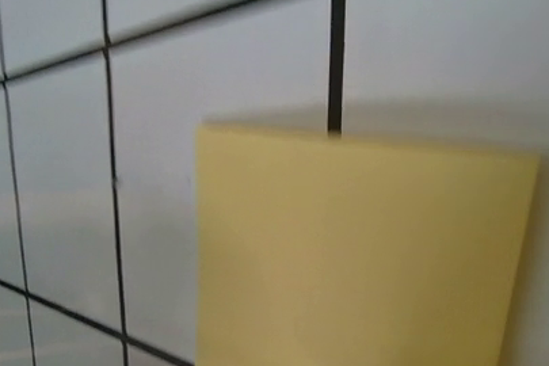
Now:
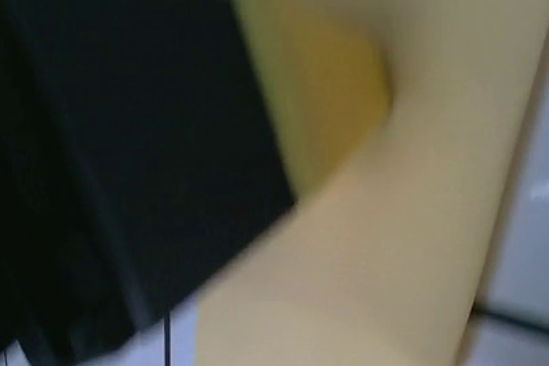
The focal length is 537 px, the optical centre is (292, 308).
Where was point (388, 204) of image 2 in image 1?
[300, 349]
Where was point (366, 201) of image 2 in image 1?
[283, 345]
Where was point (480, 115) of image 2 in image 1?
[364, 284]
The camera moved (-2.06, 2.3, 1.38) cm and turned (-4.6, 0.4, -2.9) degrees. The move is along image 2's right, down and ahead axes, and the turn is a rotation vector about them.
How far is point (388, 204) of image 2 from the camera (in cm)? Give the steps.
Match in image 1: (300, 349)
Lens distortion: small
With the camera's turn undone = (300, 349) rotated by (4.6, -0.4, 2.9) degrees = (295, 306)
Parallax in y = 306 - 204 = 102 px
Pixels from centre = 306 - 308 = -2 px
Depth = (focal length * move down - pixels from centre * move ahead) / parallax = (537 * 2.3 - (-2) * 1.38) / 102 = (1235.1 - (-2.76)) / 102 = 1237.86 / 102 = 12.1 cm
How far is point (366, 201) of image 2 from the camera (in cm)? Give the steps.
Match in image 1: (283, 345)
Lens distortion: small
With the camera's turn undone = (283, 345) rotated by (4.6, -0.4, 2.9) degrees = (279, 301)
Parallax in y = 301 - 201 = 100 px
Pixels from centre = 301 - 308 = -7 px
Depth = (focal length * move down - pixels from centre * move ahead) / parallax = (537 * 2.3 - (-7) * 1.38) / 100 = (1235.1 - (-9.66)) / 100 = 1244.76 / 100 = 12.4 cm
